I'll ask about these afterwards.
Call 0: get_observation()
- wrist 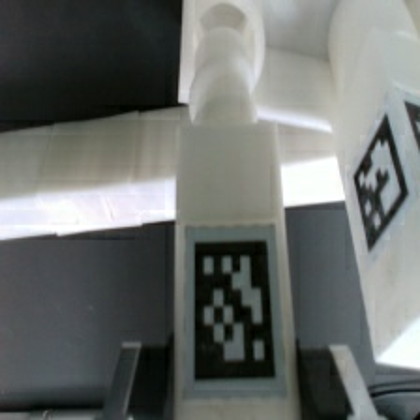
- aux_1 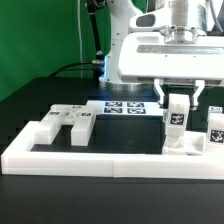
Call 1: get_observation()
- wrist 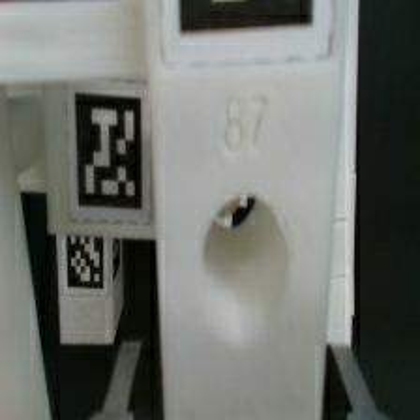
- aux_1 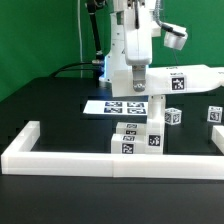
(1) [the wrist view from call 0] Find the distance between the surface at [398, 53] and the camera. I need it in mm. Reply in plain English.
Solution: Around 99 mm.
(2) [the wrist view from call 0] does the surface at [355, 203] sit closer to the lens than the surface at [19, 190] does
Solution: Yes
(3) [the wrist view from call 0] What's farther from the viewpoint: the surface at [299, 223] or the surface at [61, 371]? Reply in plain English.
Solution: The surface at [61, 371], by depth.
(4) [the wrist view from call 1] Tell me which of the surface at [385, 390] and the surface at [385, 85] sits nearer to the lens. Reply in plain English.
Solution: The surface at [385, 85] is closest.
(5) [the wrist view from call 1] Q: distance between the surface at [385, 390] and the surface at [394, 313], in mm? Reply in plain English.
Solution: About 35 mm, straight-line.
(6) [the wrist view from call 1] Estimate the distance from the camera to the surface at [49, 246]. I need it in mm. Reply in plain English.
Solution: It's roughly 195 mm from the lens.
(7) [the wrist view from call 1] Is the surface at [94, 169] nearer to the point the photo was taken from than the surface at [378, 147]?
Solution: Yes
